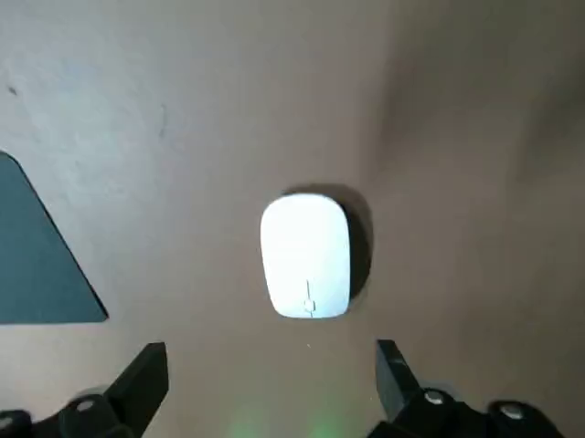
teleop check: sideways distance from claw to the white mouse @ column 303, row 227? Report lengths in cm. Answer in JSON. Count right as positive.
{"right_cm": 1.5}
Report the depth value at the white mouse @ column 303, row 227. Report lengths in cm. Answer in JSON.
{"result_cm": 23.3}
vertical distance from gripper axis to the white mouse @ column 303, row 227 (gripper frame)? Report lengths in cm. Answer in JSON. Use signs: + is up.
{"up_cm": 4.1}
